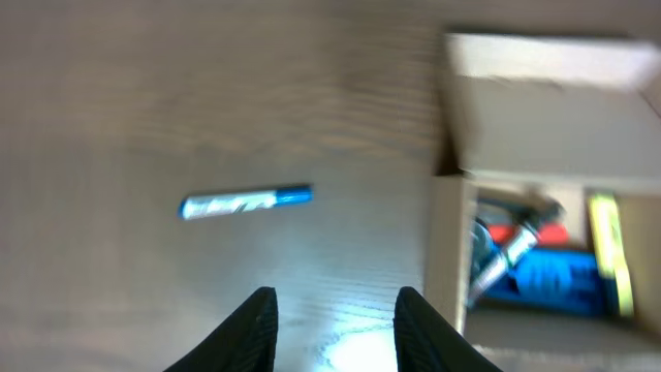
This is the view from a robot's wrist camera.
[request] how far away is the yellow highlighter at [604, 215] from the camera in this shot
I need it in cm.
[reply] 32.7
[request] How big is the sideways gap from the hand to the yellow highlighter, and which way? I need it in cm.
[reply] 26.8 to the right
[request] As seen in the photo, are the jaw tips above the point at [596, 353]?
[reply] yes
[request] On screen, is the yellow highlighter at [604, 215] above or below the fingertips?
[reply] above
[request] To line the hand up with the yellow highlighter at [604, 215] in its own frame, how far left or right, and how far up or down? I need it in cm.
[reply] 26.8 to the right, then 9.7 down
